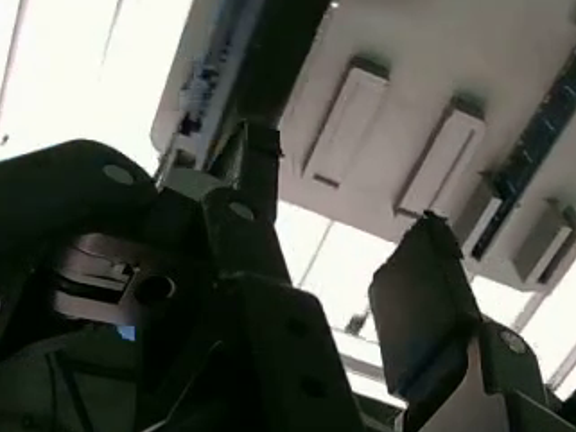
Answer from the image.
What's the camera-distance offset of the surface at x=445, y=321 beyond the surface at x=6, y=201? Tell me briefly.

Around 0.035 m deeper.

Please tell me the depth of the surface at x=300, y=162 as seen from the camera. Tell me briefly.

I'd estimate 0.328 m.

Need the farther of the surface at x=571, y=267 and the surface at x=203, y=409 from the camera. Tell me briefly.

The surface at x=571, y=267 is more distant.

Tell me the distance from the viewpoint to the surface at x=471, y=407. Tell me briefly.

Approximately 0.107 m.

